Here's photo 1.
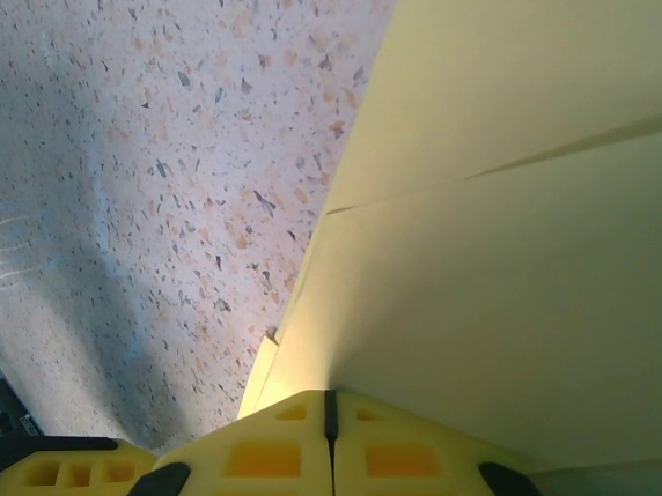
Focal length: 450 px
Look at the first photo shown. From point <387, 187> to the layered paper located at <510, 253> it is 2.1cm.
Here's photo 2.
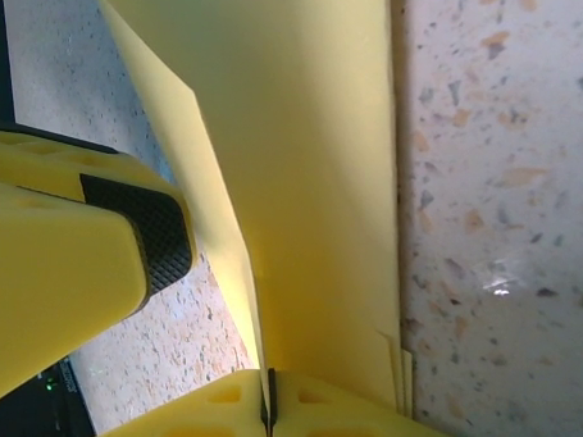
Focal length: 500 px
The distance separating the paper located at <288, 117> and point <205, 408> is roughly 4.9cm.
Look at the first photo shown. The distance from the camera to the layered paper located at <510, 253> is 6.2cm.
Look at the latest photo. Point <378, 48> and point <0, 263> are 5.8cm apart.
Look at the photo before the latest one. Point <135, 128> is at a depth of 11.9cm.
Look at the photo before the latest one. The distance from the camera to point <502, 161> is 5.8cm.
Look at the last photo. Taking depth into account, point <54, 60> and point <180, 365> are 22.1cm apart.
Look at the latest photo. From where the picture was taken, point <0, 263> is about 6.3cm away.
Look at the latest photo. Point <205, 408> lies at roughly 7.4cm from the camera.
